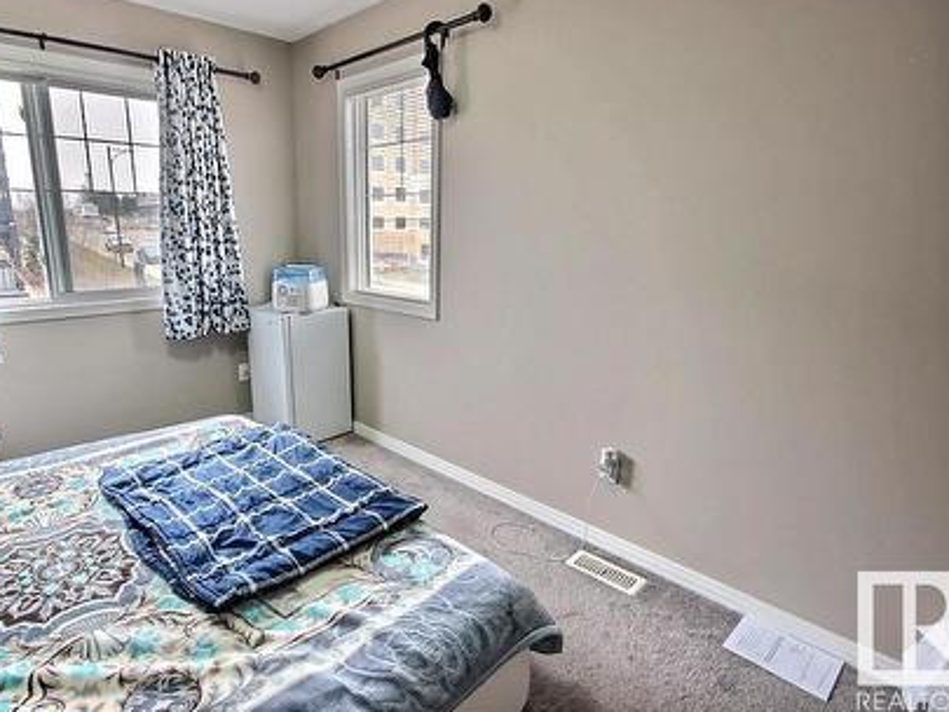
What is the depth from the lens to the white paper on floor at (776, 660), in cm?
153.3
